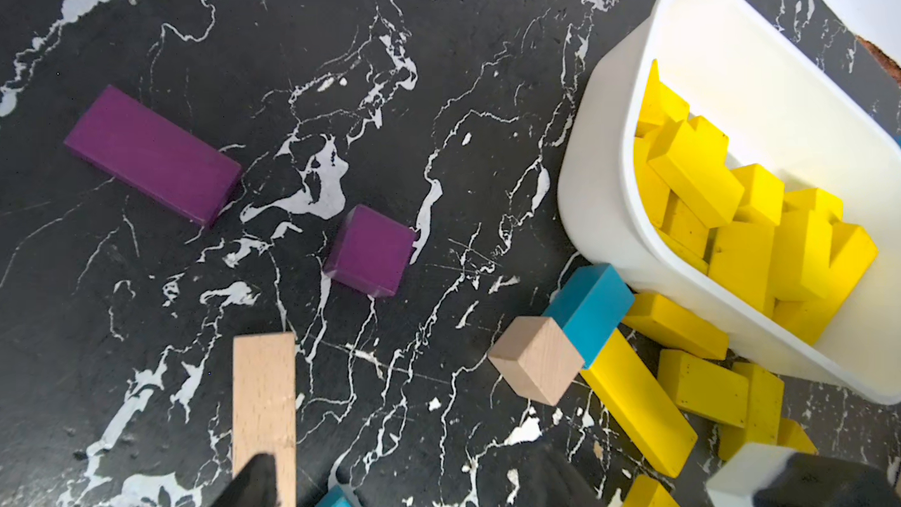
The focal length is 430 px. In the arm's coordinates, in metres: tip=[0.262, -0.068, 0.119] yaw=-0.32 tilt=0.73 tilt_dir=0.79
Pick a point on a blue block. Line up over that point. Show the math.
Blue block: pixel (593, 302)
Where the gripper would land: (319, 394)
Offset right in the image ~ 0.135 m
Offset up in the image ~ 0.040 m
Image right, in the arm's axes = (cos(yaw), sin(yaw)) = (cos(-0.32), sin(-0.32)) = (0.949, -0.315)
Image up, in the arm's axes = (-sin(yaw), cos(yaw)) = (0.315, 0.949)
Move = offset right * image right + offset up * image up = 0.135 * (0.949, -0.315) + 0.040 * (0.315, 0.949) = (0.141, -0.005) m
Target = tip + move = (0.262, -0.068) + (0.141, -0.005) = (0.403, -0.073) m
Length of the move = sqrt(0.141**2 + (-0.005)**2) = 0.141 m
Lined up before the move (within 0.02 m)? 0.141 >= 0.02, so no
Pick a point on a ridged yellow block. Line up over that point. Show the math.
Ridged yellow block: pixel (657, 316)
Where the gripper would land: (319, 394)
Offset right in the image ~ 0.176 m
Offset up in the image ~ 0.033 m
Image right, in the arm's axes = (cos(yaw), sin(yaw)) = (cos(-0.32), sin(-0.32)) = (0.949, -0.315)
Image up, in the arm's axes = (-sin(yaw), cos(yaw)) = (0.315, 0.949)
Move = offset right * image right + offset up * image up = 0.176 * (0.949, -0.315) + 0.033 * (0.315, 0.949) = (0.177, -0.024) m
Target = tip + move = (0.262, -0.068) + (0.177, -0.024) = (0.439, -0.092) m
Length of the move = sqrt(0.177**2 + (-0.024)**2) = 0.179 m
Lined up before the move (within 0.02 m)? 0.179 >= 0.02, so no
